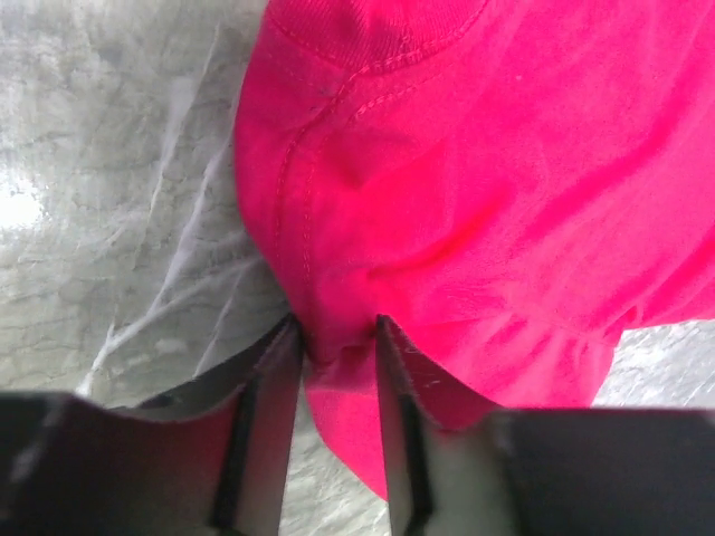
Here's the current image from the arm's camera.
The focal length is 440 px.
> What's the camera's distance to the crimson-pink t-shirt @ (469, 168)?
1: 71 mm
2: 155 mm
3: 337 mm
4: 732 mm
2
> What's the distance to the point at (487, 114) from the camera position?
1: 151 mm
2: 82 mm
1
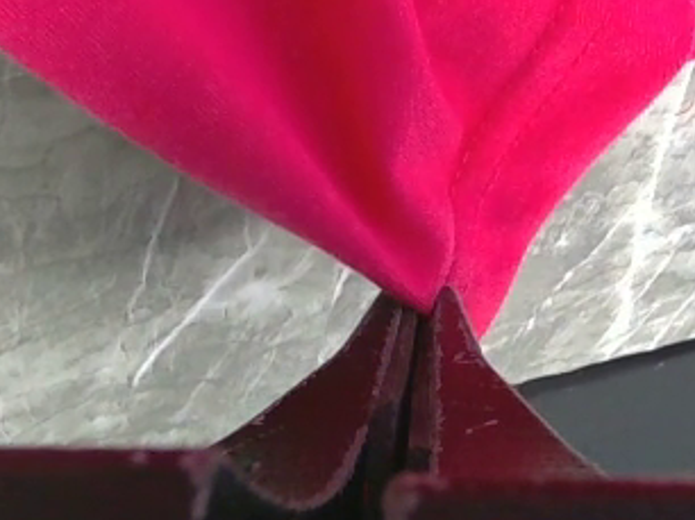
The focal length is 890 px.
> What's the camera's distance to the point at (112, 280)?
1: 166 mm
2: 291 mm
1
> What's the distance to the point at (559, 137) from the camera position?
1: 318 mm
2: 172 mm
3: 588 mm
4: 93 mm
2
